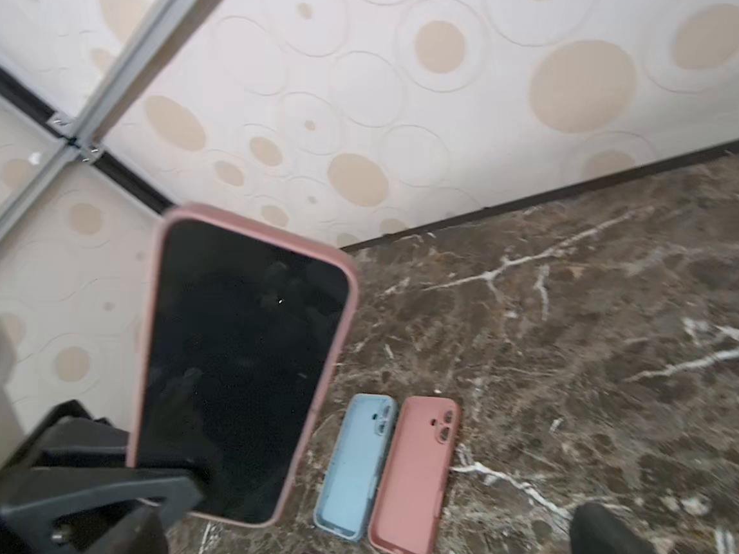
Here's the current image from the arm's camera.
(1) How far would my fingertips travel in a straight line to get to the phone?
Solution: 9.5 cm
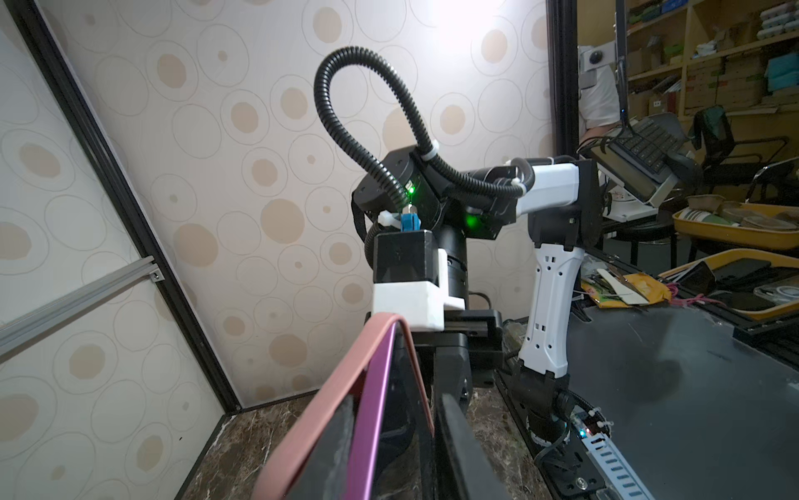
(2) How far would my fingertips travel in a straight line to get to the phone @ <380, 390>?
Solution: 1.4 cm
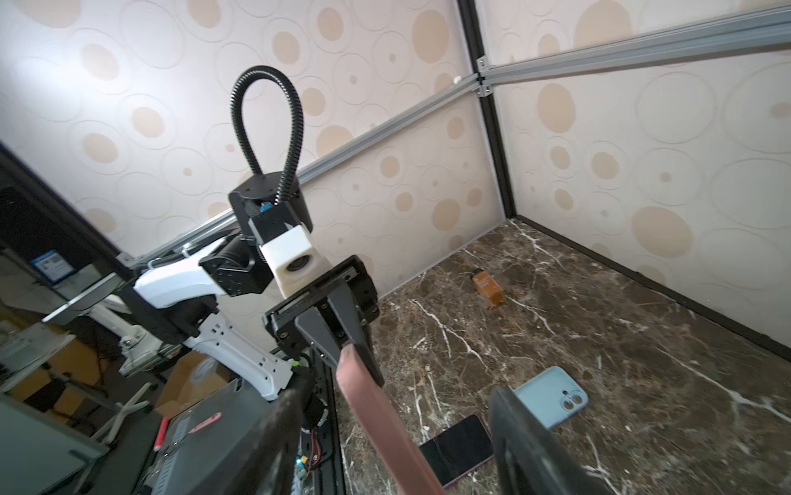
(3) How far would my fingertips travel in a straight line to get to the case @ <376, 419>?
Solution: 1.5 cm
